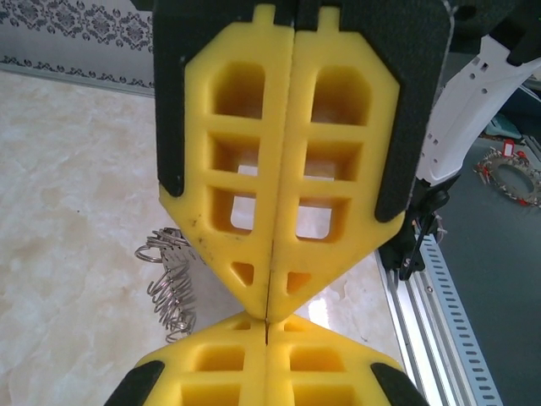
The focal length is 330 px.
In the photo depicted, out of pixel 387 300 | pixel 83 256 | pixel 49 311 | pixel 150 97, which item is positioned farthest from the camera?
pixel 150 97

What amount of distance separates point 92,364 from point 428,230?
0.526 meters

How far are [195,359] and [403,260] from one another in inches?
19.92

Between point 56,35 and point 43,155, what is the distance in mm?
282

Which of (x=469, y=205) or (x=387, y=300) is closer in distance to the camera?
(x=387, y=300)

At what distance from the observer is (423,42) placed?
5.6cm

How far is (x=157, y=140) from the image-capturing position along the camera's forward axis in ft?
0.221

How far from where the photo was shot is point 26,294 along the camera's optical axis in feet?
1.231

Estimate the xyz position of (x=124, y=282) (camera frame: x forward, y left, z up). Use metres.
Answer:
(0.411, 0.174, -0.095)

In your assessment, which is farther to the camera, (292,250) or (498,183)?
(498,183)

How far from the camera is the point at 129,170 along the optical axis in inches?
20.27

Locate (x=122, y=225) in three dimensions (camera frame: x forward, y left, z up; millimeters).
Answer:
(456, 195, -27)

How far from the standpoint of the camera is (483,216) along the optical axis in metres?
0.649

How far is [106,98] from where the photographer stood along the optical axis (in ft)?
1.967

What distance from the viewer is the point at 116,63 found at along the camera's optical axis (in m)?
0.667

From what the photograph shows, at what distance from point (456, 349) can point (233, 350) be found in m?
0.505

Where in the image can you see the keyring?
(171, 283)

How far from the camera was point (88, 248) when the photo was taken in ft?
1.396
